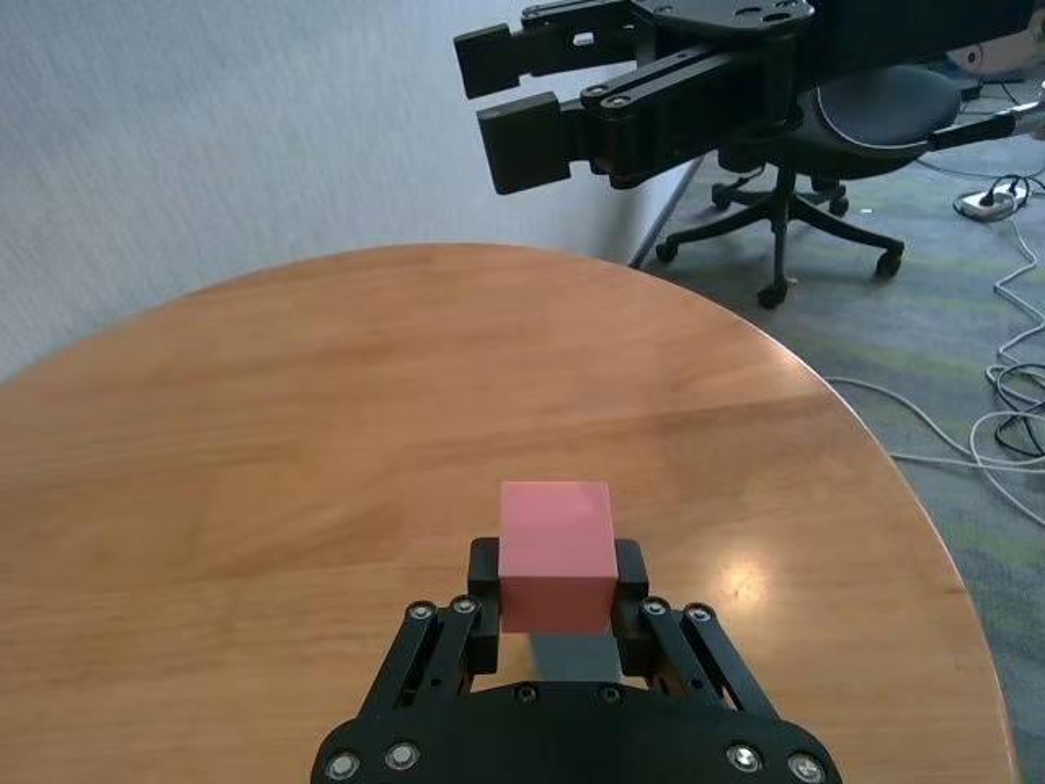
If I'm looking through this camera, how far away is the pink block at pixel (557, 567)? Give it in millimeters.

153 mm

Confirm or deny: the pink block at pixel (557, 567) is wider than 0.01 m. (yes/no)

Yes

